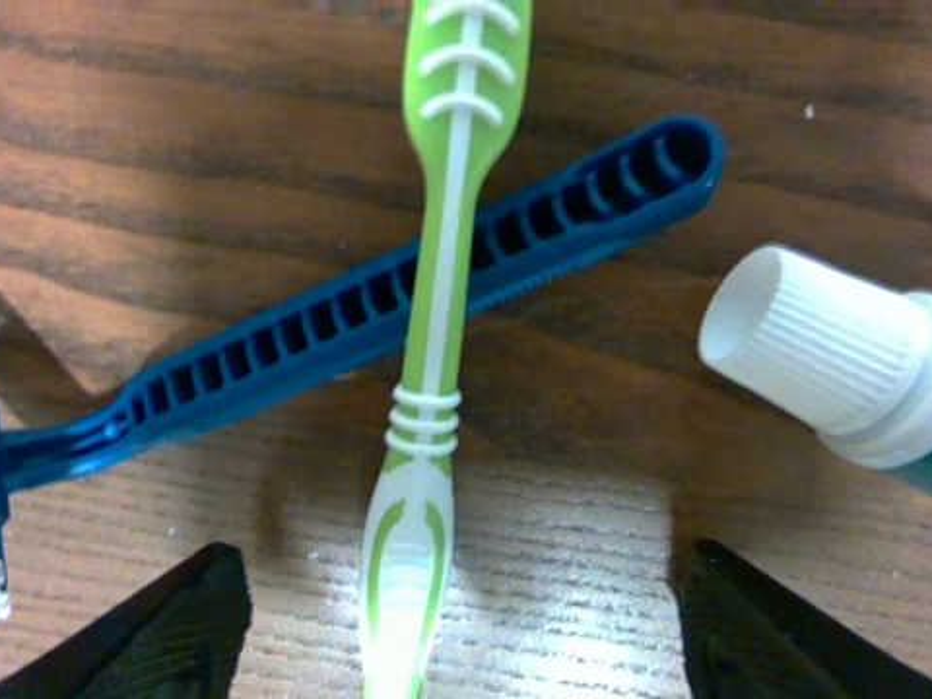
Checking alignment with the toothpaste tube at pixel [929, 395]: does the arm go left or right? right
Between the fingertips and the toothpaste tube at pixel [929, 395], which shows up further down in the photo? the fingertips
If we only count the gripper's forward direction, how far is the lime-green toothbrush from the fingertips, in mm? 9
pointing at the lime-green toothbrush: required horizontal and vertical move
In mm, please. right: 3, then up: 70
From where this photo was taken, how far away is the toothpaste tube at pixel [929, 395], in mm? 66
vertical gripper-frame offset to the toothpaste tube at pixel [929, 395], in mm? up: 39
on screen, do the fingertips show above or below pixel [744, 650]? above
